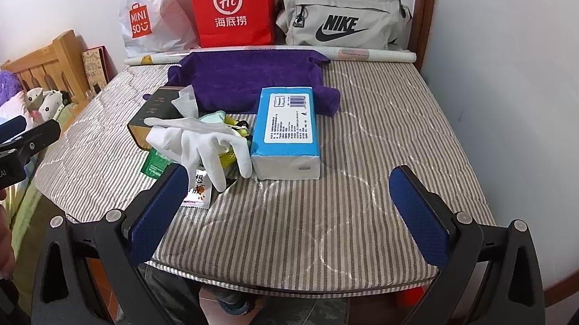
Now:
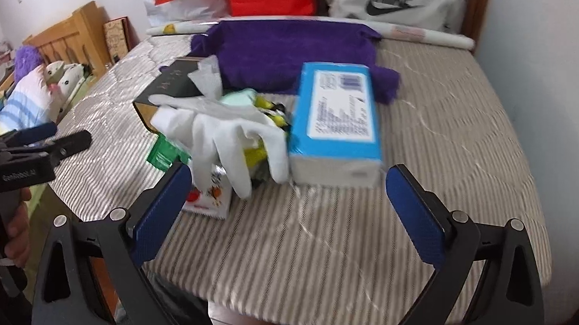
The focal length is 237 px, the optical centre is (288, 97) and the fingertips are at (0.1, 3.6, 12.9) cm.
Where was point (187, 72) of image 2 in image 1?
[170, 99]
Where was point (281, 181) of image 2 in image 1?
[248, 177]
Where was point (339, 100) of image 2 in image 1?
[288, 115]
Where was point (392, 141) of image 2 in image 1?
[334, 144]
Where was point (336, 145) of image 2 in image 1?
[284, 147]
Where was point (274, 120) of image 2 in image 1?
[239, 132]
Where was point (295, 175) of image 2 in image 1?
[257, 172]
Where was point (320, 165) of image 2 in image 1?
[275, 163]
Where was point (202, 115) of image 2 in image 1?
[187, 131]
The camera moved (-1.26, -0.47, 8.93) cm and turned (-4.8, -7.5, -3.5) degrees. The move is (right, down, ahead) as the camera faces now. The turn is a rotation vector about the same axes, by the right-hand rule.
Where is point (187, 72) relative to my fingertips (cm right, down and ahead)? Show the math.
Same point in image 1: (170, 99)
Lens distortion: too large to triangulate
Depth ≈ 32.0 cm
Right of the camera ≈ -14.7 cm
Down from the camera ≈ -3.6 cm
Offset = (right, down, depth) - fingertips = (-14.7, -3.6, 32.0) - (0.1, 3.6, 12.9) = (-14.8, -7.2, 19.1) cm
Between the fingers? no
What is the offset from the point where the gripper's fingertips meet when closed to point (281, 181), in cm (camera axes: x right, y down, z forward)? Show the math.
Same point in image 1: (248, 177)
Lens distortion: small
Without the rotation = (248, 177) rotated by (4.8, 7.5, 3.5) degrees = (276, 153)
Parallax in y = 153 - 181 = -28 px
Pixels from centre = 153 - 97 = 56 px
Depth = (focal length × move down - pixels from centre × move ahead) / parallax = (237 × (-0.47) - 56 × 8.93) / (-28) = (-111.39 - 500.08) / (-28) = -611.47 / (-28) = 21.8 cm
Right of the camera ≈ -0.7 cm
Down from the camera ≈ 8.2 cm
Offset = (right, down, depth) - fingertips = (-0.7, 8.2, 21.8) - (0.1, 3.6, 12.9) = (-0.8, 4.6, 8.9) cm
Between the fingers? no
